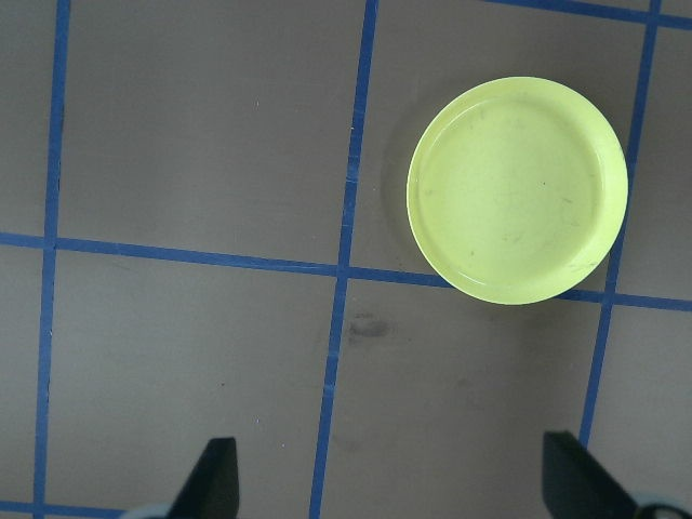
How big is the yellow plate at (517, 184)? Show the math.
Real span ≈ 18.4 cm
Edges: (516, 77), (516, 303)
Apparent span = 303 - 77 = 226 px
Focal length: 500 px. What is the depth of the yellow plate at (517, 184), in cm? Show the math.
Distance from the camera = focal length * real span / apparent span = 500 * 18.4 / 226 = 40.7 cm
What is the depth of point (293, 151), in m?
0.412
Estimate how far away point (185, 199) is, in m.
0.412
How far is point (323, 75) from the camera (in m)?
0.405
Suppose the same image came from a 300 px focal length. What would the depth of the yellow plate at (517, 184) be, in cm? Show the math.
Distance from the camera = focal length * real span / apparent span = 300 * 18.4 / 226 = 24.4 cm
